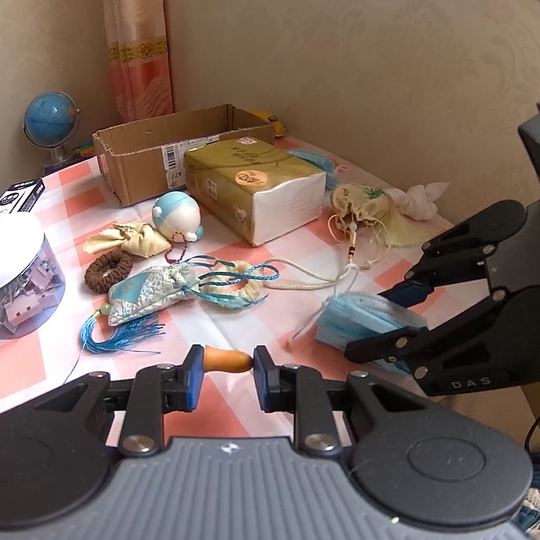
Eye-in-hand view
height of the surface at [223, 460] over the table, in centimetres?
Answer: 12 centimetres
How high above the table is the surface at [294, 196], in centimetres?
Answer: 4 centimetres
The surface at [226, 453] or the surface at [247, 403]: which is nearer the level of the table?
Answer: The surface at [247, 403]
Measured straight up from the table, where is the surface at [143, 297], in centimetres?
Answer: 2 centimetres
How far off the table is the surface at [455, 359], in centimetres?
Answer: 7 centimetres
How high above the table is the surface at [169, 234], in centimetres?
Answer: 2 centimetres
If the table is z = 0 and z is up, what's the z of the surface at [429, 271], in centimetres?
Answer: 6 centimetres
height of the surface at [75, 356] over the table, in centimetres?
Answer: 0 centimetres
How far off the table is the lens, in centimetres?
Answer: 19 centimetres
